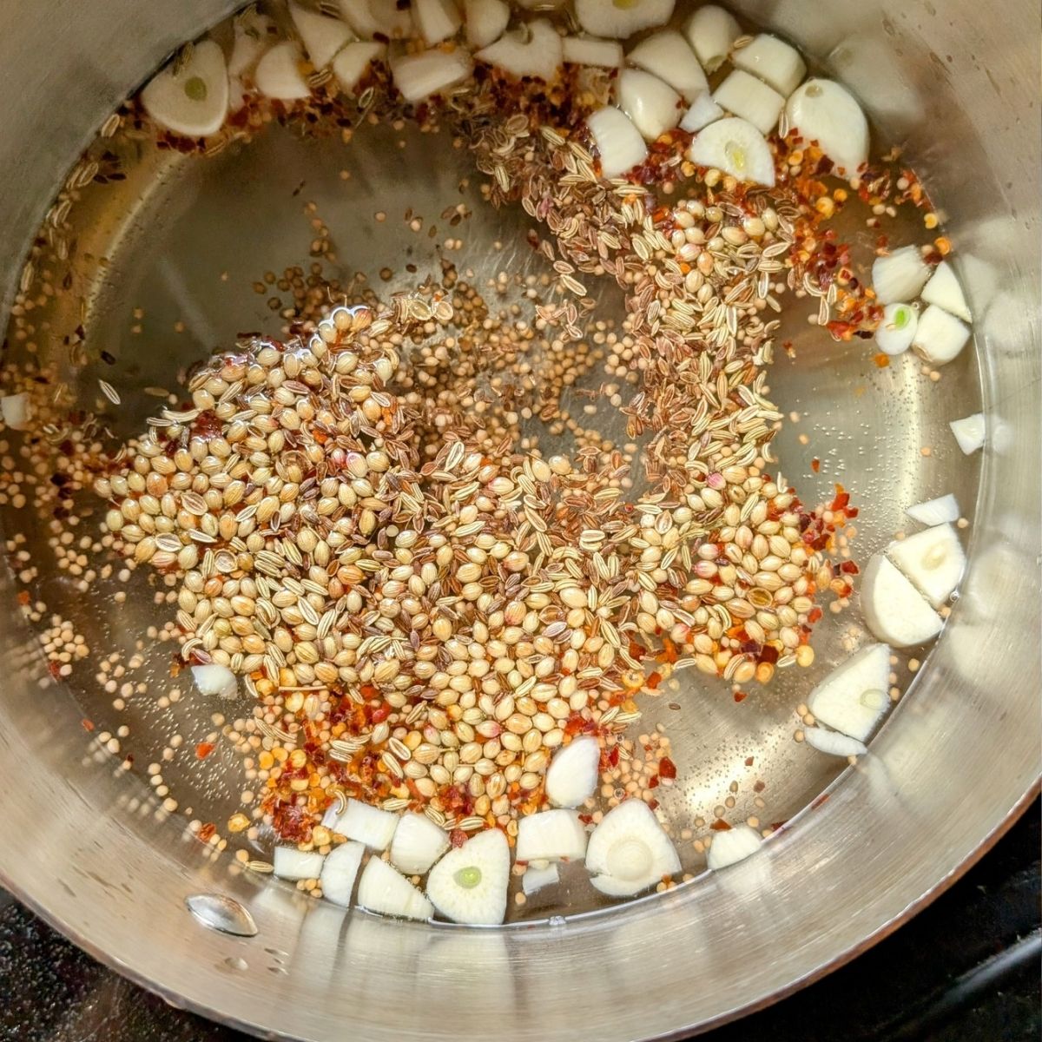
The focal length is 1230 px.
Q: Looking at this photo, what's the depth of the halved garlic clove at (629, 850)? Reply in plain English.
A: The photo places the halved garlic clove at (629, 850) at a depth of 200 millimetres.
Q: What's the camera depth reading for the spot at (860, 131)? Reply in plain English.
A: The spot at (860, 131) is at a depth of 202 millimetres.
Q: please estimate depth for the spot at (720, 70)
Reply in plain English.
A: From the viewpoint of this photo, the spot at (720, 70) is 202 millimetres away.
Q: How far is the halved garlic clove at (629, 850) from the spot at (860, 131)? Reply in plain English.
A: The estimated distance from the spot at (860, 131) to the halved garlic clove at (629, 850) is 124 millimetres.
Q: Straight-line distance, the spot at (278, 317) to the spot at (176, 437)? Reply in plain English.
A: The 3D distance between the spot at (278, 317) and the spot at (176, 437) comes to 26 millimetres.
